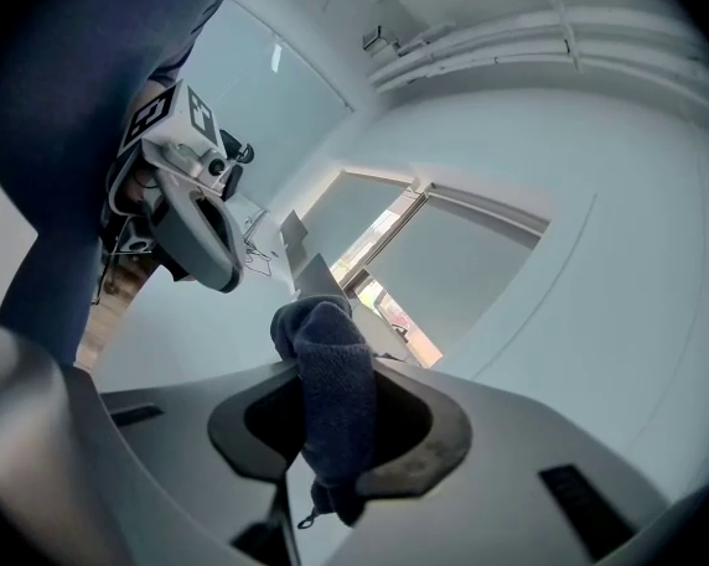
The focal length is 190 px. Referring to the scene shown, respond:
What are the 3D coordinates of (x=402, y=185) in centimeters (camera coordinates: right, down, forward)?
(33.3, -66.9, 117.0)

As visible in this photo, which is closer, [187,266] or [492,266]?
[187,266]

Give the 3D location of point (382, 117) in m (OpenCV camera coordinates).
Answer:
(0.357, -2.017, 1.788)

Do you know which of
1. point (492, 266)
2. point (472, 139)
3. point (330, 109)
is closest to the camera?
point (492, 266)

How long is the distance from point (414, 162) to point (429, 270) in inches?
26.10

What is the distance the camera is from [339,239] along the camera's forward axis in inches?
53.05

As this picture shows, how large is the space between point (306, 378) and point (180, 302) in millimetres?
562

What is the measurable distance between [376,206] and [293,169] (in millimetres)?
1294

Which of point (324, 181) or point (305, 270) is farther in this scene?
point (324, 181)

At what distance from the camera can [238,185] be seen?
1.74m

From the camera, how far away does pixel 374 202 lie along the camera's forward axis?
4.203ft

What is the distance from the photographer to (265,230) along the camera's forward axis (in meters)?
1.47

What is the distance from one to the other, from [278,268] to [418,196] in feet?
3.28

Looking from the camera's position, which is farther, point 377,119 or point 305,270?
point 377,119

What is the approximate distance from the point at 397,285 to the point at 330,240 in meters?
0.73

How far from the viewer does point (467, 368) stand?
429 millimetres

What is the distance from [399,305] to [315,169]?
6.250 feet

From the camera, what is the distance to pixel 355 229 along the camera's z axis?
127.8 cm

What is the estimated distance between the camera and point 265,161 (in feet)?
5.62

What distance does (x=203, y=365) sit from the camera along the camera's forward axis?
0.35 m

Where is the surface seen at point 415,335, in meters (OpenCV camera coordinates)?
(0.367, 0.314, 1.085)

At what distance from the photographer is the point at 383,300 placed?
1.35m

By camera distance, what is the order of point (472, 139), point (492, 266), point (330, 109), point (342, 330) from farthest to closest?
point (330, 109)
point (472, 139)
point (492, 266)
point (342, 330)
